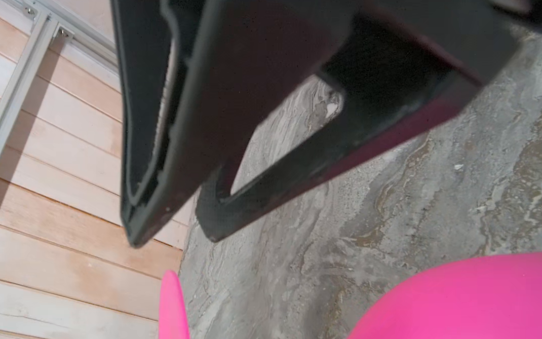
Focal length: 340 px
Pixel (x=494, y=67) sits 0.074 m from the camera.
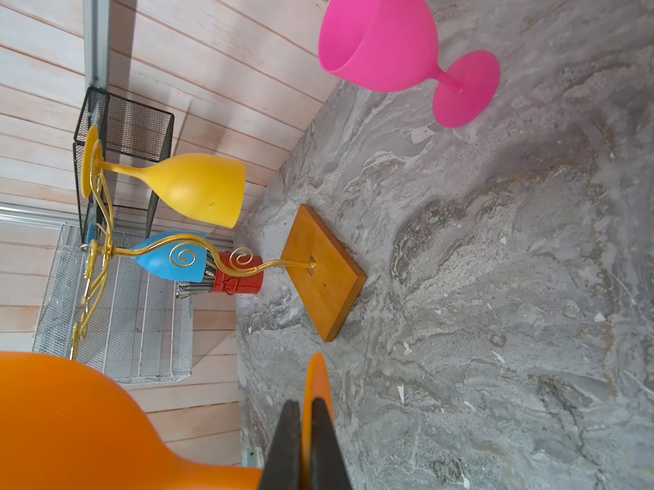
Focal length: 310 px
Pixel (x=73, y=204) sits 0.737 m from the camera.
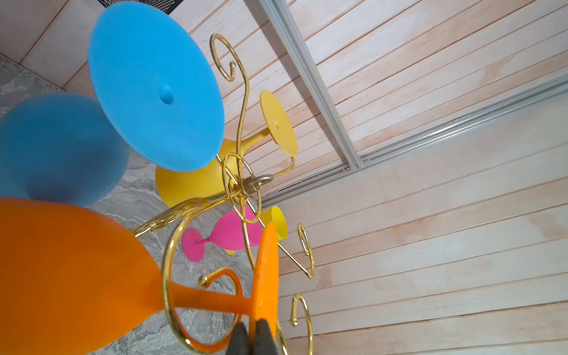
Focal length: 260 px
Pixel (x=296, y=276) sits 0.893 m from the camera.
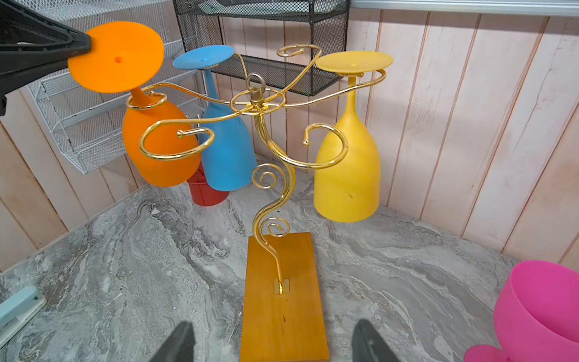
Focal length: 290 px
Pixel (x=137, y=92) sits 0.266 m from the camera.
